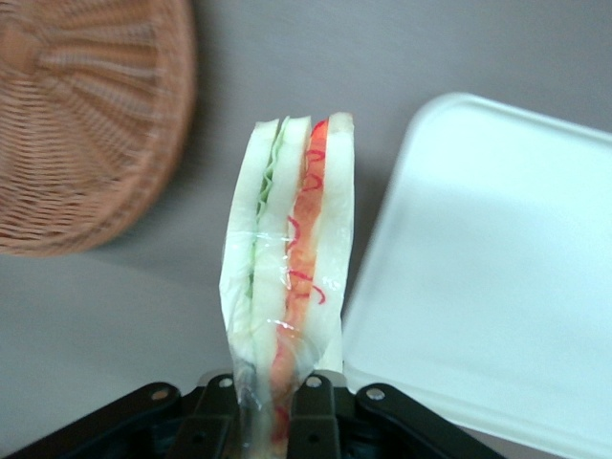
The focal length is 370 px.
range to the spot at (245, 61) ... 10.5 in
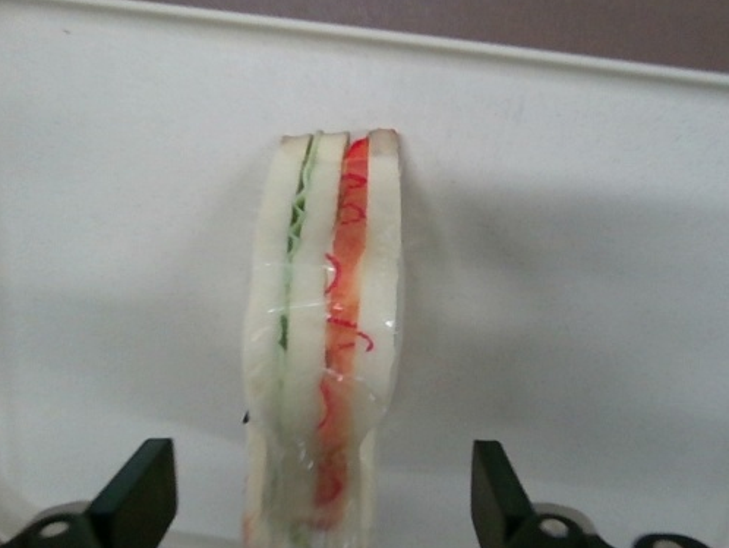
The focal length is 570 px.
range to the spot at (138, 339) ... 10.2 in
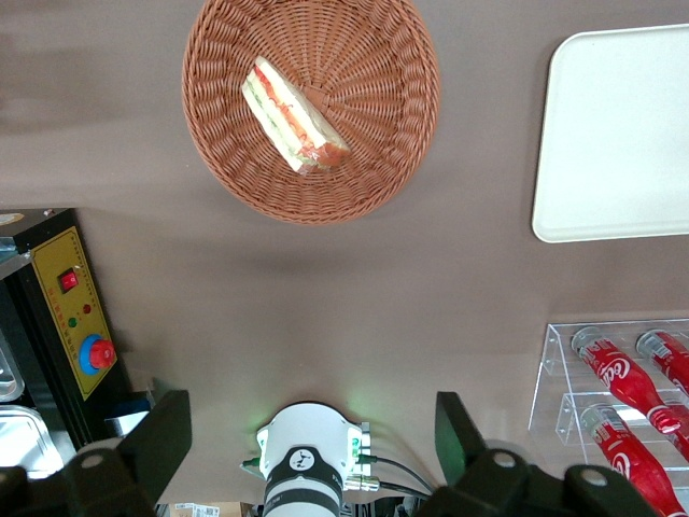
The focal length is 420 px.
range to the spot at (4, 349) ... 20.4 in
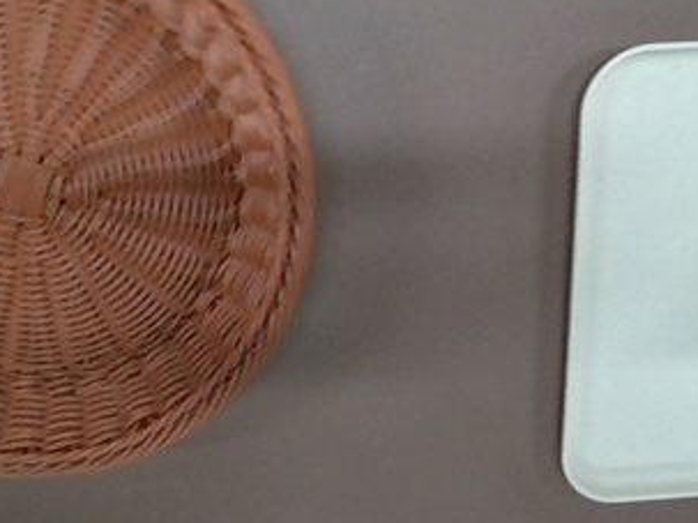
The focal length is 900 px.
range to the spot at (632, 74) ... 19.0 in
